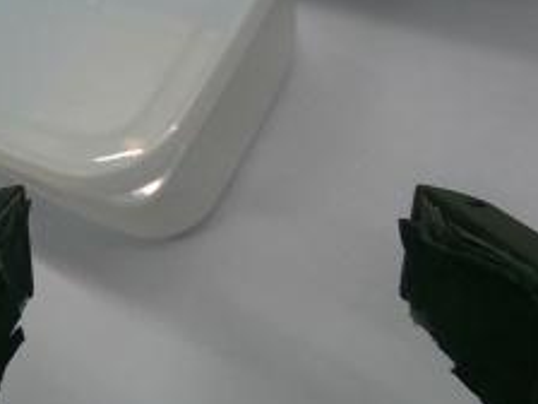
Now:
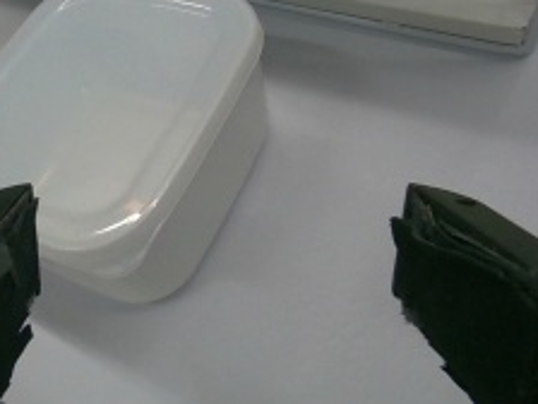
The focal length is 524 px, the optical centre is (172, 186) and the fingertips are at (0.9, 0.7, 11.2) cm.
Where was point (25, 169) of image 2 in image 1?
[25, 89]
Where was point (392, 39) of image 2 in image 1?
out of view
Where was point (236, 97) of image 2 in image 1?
[262, 16]
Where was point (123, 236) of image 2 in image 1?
[137, 165]
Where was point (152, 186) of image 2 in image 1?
[170, 109]
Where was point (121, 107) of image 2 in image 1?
[133, 17]
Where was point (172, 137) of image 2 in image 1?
[193, 53]
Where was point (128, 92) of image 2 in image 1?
[141, 1]
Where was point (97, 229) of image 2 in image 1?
[105, 155]
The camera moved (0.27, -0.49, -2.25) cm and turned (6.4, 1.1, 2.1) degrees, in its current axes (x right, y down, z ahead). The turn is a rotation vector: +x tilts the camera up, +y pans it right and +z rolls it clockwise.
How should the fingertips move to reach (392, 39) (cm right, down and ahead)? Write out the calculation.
In image 1: out of view, so can't triangulate
Depth by eye ≈ 25.2 cm
Right of the camera = (x - centre x) · depth / focal length = (392 - 172) · 25.2 / 524 = 10.6 cm
Down from the camera = (y - centre y) · depth / focal length = (39 - 186) · 25.2 / 524 = -7.1 cm
Offset = (right, down, depth) - fingertips = (10.6, -7.1, 25.2) - (0.9, 0.7, 11.2) = (9.7, -7.8, 14.0) cm
If I closed now, would that point be between the fingertips? no
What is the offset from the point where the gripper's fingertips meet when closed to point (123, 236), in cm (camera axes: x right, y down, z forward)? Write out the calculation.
In image 1: (137, 165)
Lens distortion: small
Corrected for the turn = (137, 165) rotated by (-6.4, -1.1, -2.1) degrees = (127, 225)
Parallax in y = 225 - 236 = -11 px
Pixels from centre = 225 - 186 = 39 px
Depth = (focal length · move down - pixels from centre · move ahead) / parallax = (524 · (-0.49) - 39 · (-2.25)) / (-11) = (-256.76 - (-87.75)) / (-11) = -169.01 / (-11) = 15.4 cm
Right of the camera = (x - centre x) · depth / focal length = (123 - 172) · 15.4 / 524 = -1.4 cm
Down from the camera = (y - centre y) · depth / focal length = (236 - 186) · 15.4 / 524 = 1.5 cm
Offset = (right, down, depth) - fingertips = (-1.4, 1.5, 15.4) - (0.9, 0.7, 11.2) = (-2.3, 0.8, 4.2) cm
If I closed now, would that point be between the fingertips? no
